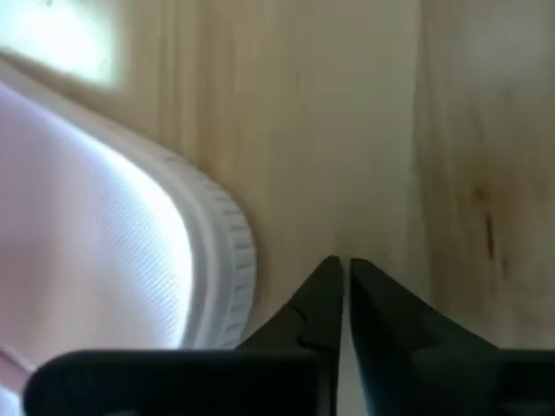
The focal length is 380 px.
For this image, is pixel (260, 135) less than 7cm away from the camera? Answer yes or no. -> No.
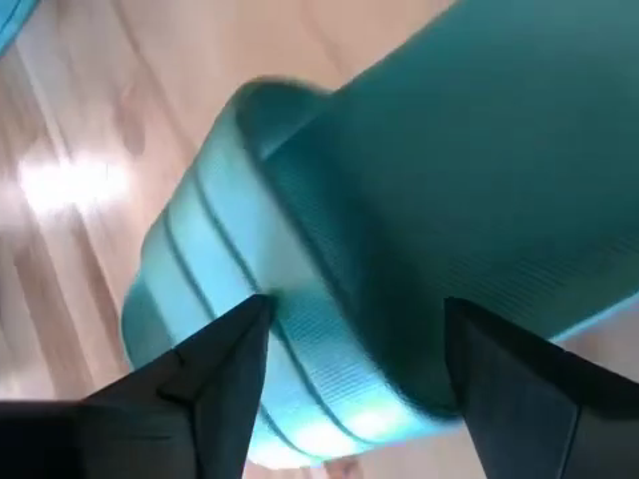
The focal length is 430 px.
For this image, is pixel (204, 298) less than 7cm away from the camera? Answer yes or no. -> No.
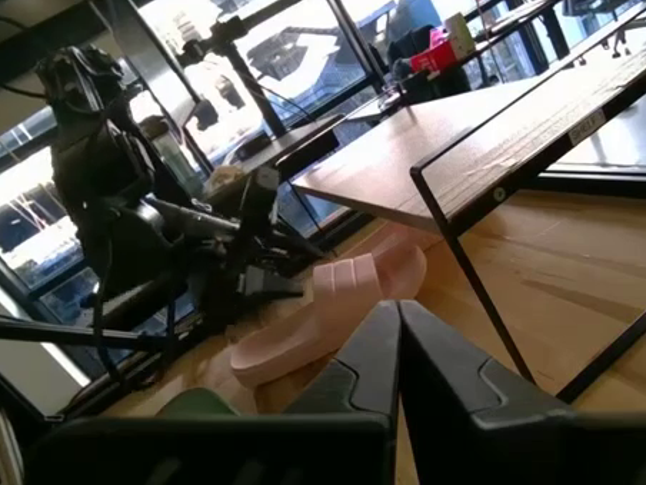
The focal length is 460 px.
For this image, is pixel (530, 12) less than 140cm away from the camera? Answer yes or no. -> No.
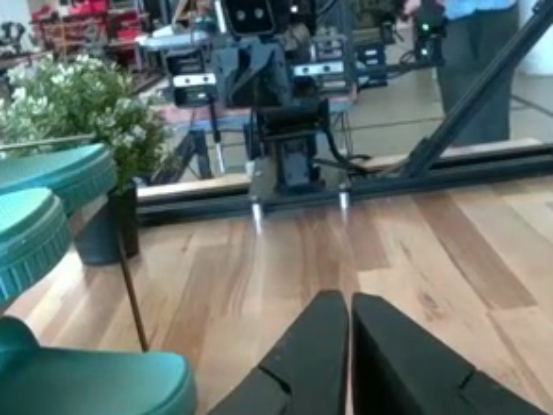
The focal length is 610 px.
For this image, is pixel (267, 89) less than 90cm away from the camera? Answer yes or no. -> Yes.
